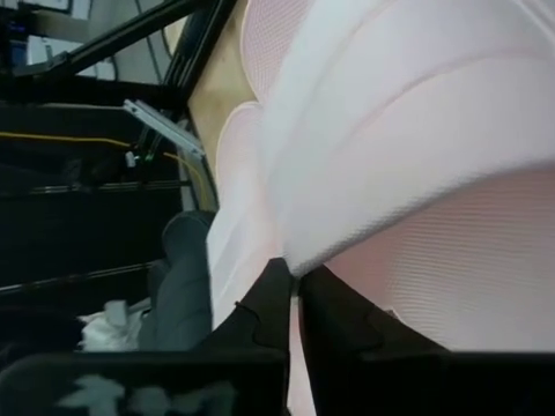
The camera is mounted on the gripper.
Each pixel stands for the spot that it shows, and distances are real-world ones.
straight-line distance the point at (30, 288) to the point at (140, 251) - 2.2 ft
measured distance the point at (108, 333) to the point at (229, 83) - 4.7 ft
deeper object, the point at (30, 288) vs the point at (153, 234) - the point at (153, 234)
